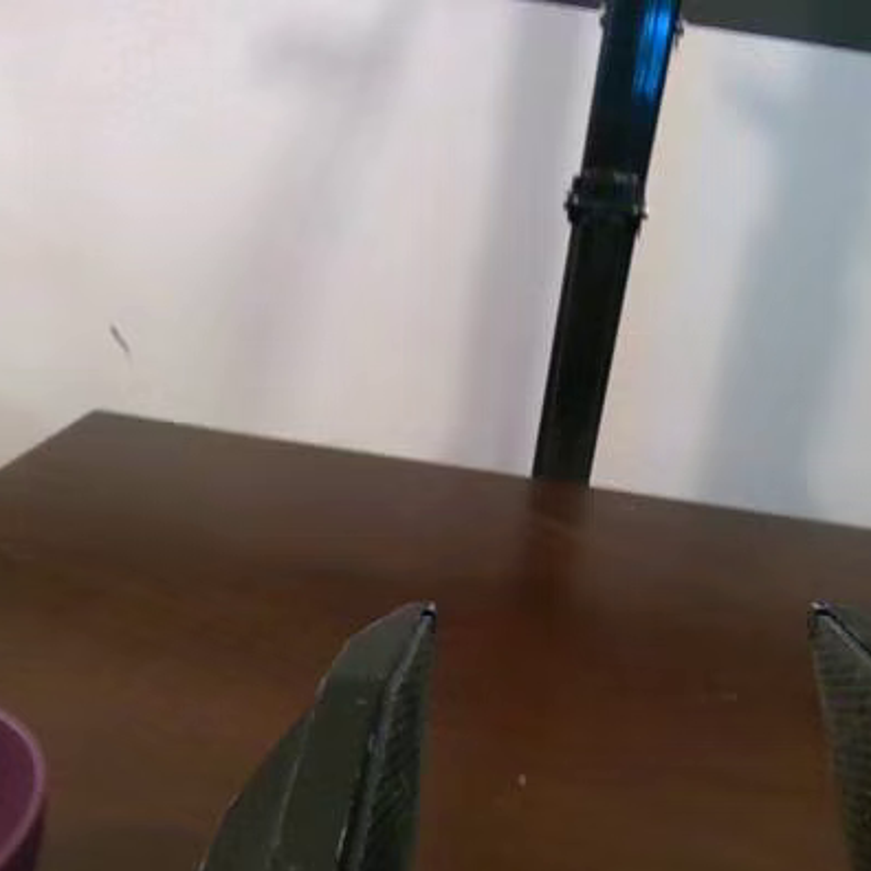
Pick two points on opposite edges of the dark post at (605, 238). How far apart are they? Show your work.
Actual span ≈ 4.1 cm
Edge pixels: (572, 232), (633, 243)
Span in the image = √((633 − 572)² + (243 − 232)²) = 62 px
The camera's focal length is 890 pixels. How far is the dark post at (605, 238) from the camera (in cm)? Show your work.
Distance = focal length × actual span ÷ span in the image = 890 × 4.1 ÷ 62 = 58.9 cm
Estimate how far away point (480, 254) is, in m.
0.699
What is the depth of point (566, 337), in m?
0.639
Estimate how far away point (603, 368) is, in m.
0.644
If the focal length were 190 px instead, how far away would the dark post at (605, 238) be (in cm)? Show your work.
Distance = focal length × actual span ÷ span in the image = 190 × 4.1 ÷ 62 = 12.6 cm
